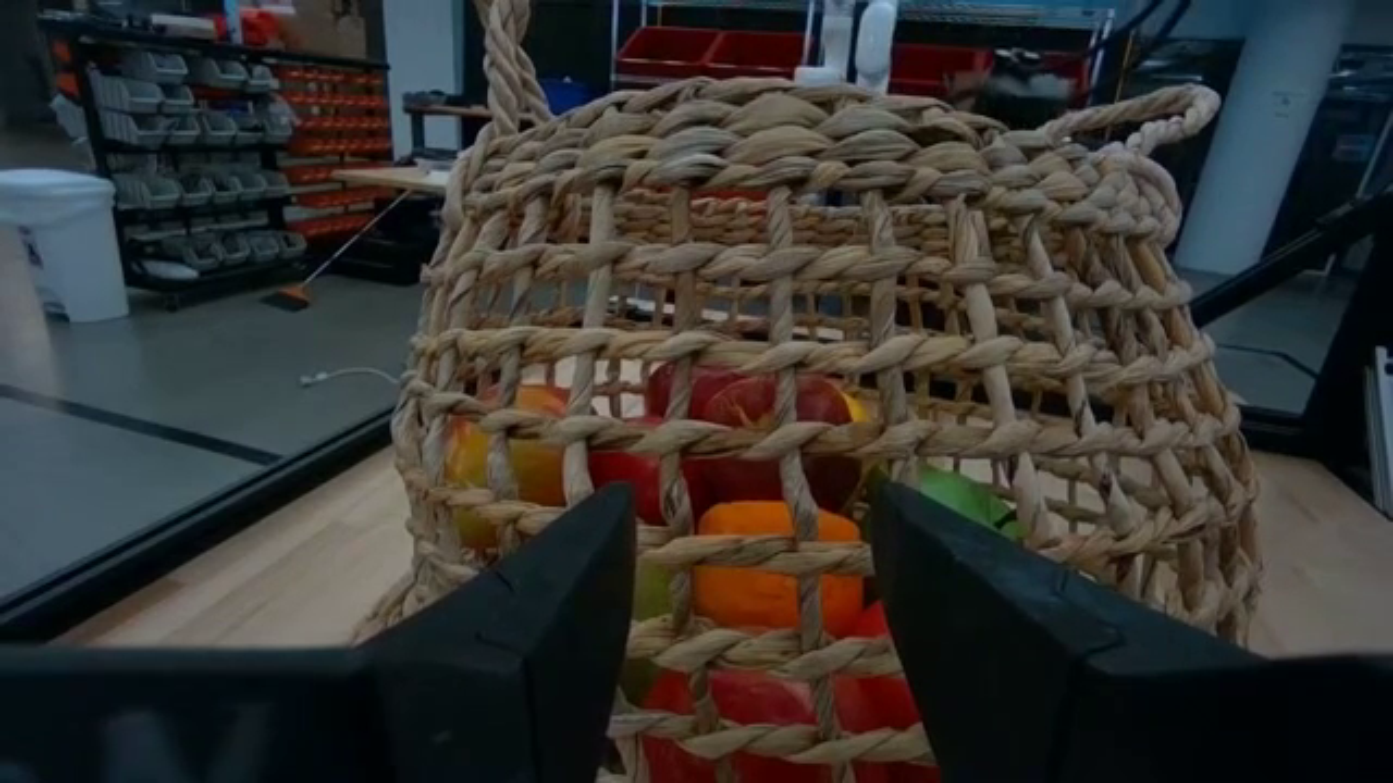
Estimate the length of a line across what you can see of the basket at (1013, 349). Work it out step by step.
Physical size ≈ 24.0 cm
Opposite edges: (410, 368), (1252, 473)
Size in pixels = sqrt((1252 - 410)^2 + (473 - 368)^2) = 849 px
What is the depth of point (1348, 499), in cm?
57.3
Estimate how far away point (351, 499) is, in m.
0.457
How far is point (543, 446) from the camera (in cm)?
17.6
